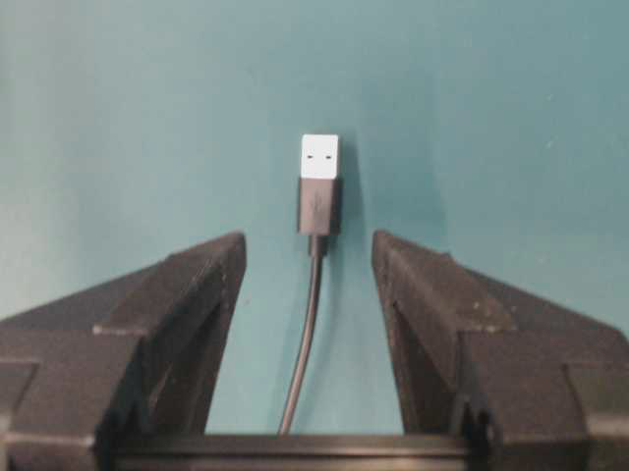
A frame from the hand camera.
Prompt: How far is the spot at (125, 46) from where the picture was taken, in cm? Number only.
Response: 19.9

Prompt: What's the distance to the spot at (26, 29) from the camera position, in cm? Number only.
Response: 20.0

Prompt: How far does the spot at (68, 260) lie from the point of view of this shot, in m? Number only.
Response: 0.207

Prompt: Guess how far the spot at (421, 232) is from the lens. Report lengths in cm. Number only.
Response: 20.2

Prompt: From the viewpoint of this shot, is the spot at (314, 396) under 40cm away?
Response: Yep.

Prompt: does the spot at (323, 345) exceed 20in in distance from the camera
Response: Nope.

